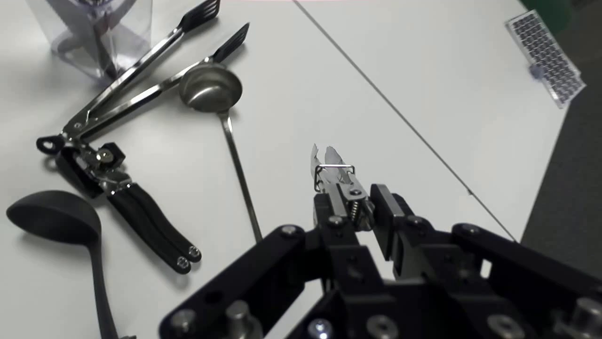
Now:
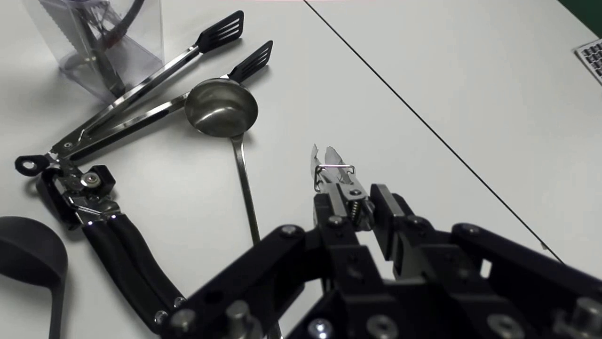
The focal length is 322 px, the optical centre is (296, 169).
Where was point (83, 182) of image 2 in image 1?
[98, 158]
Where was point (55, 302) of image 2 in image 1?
[93, 257]
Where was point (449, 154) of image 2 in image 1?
[400, 120]
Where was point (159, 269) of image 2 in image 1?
[171, 226]
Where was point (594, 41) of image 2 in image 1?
[523, 14]
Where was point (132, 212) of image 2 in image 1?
[141, 180]
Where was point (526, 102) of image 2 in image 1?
[463, 72]
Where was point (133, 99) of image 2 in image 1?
[128, 80]
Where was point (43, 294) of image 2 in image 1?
[79, 251]
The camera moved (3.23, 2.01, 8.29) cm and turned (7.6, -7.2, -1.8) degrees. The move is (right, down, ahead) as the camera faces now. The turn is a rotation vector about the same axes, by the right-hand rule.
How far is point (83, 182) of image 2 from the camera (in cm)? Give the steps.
Same point in image 1: (98, 158)
Lens distortion: small
Without the rotation = (98, 158) rotated by (-7.6, 7.2, 1.8) degrees = (149, 195)
Parallax in x = 149 - 83 = 66 px
Pixels from centre = 149 - 296 = -147 px
Depth = (focal length * move right - pixels from centre * move ahead) / parallax = (322 * 3.23 - (-147) * 8.29) / 66 = (1040.06 - (-1218.63)) / 66 = 2258.69 / 66 = 34.2 cm
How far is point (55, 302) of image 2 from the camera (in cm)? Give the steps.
Same point in image 1: (93, 257)
Lens distortion: small
Without the rotation = (93, 257) rotated by (-7.6, 7.2, 1.8) degrees = (135, 291)
Parallax in x = 135 - 55 = 80 px
Pixels from centre = 135 - 296 = -161 px
Depth = (focal length * move right - pixels from centre * move ahead) / parallax = (322 * 3.23 - (-161) * 8.29) / 80 = (1040.06 - (-1334.69)) / 80 = 2374.75 / 80 = 29.7 cm
